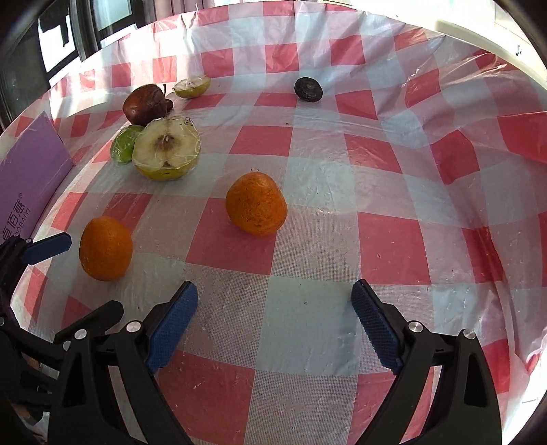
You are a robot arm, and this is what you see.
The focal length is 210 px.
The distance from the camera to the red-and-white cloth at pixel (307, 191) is sixteen centimetres.
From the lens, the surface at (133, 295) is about twelve centimetres away.
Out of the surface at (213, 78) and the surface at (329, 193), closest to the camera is the surface at (329, 193).
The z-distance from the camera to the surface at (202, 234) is fourteen centimetres.
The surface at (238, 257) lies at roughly thirteen centimetres from the camera.
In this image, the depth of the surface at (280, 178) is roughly seventeen centimetres.
